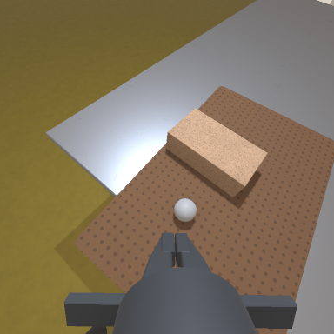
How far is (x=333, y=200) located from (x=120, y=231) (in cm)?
46.4

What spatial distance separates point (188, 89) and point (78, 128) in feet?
1.100

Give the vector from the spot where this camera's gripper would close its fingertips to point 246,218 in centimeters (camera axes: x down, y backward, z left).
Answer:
(4.7, -22.2, -15.5)

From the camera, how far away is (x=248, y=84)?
0.585 meters

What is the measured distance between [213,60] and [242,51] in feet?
0.459

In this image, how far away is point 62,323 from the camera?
0.912 meters

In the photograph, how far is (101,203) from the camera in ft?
4.044

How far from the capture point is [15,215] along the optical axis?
1150mm

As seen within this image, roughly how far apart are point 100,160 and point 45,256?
101.5cm

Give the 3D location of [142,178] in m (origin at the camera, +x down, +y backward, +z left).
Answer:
(0.026, -0.390, 0.052)

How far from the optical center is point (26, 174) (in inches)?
50.88

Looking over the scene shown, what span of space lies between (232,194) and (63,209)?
3.894 feet

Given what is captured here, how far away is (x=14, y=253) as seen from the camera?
1.046 metres

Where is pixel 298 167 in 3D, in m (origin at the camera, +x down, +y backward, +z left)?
(0.001, -0.437, -0.319)

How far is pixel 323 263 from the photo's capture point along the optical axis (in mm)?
335

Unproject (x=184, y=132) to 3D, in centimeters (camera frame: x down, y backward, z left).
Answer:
(-7.4, -38.6, -3.8)

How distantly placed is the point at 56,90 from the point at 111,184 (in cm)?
183.4

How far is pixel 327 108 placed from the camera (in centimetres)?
55.7

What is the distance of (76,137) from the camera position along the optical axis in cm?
43.2
